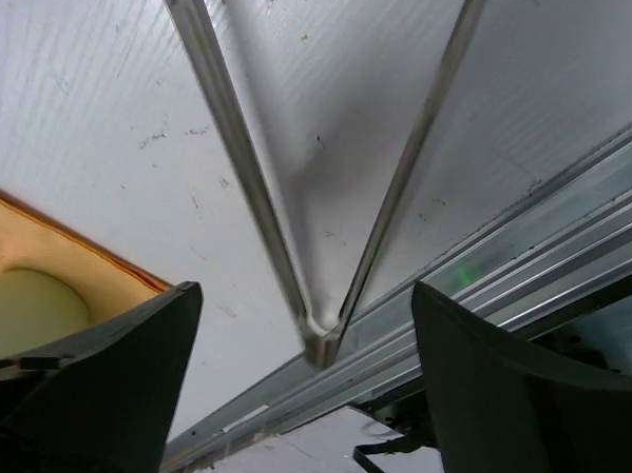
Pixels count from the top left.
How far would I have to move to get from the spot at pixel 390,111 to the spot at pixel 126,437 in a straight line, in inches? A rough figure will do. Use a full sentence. The distance separating the spot at pixel 390,111 and the spot at pixel 126,437 is roughly 5 in.
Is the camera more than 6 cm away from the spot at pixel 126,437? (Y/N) Y.
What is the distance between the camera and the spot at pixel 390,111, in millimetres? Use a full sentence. The range from the camera to the spot at pixel 390,111 is 163 mm.
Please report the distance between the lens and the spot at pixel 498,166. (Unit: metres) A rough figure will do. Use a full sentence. The depth of the spot at pixel 498,166 is 0.17 m.
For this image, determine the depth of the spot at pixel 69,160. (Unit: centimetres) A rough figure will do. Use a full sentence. Measured from the camera, the spot at pixel 69,160 is 20 cm away.
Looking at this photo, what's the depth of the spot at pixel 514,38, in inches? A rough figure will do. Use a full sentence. From the viewpoint of this photo, the spot at pixel 514,38 is 6 in away.
